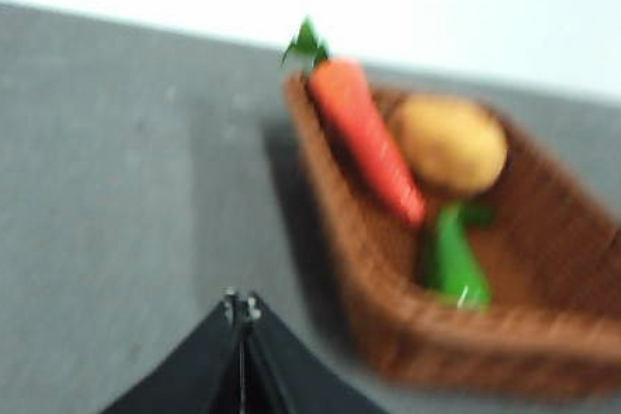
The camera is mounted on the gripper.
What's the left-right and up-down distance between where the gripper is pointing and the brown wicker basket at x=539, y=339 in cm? Right: 12.4 centimeters, then down: 8.4 centimeters.
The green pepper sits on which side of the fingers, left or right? Right.
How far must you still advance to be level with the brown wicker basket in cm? 11.5 centimeters.
